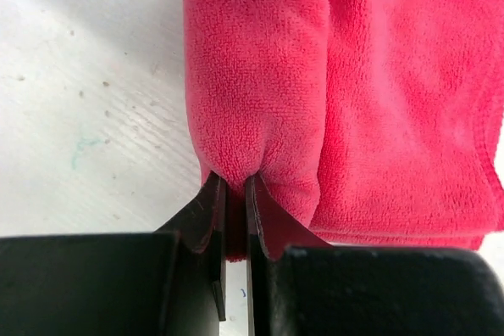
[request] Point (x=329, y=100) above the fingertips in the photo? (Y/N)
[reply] Y
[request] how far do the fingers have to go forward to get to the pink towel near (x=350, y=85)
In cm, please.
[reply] 4.0 cm
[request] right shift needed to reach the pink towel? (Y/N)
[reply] Y
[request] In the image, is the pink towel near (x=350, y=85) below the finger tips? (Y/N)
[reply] N
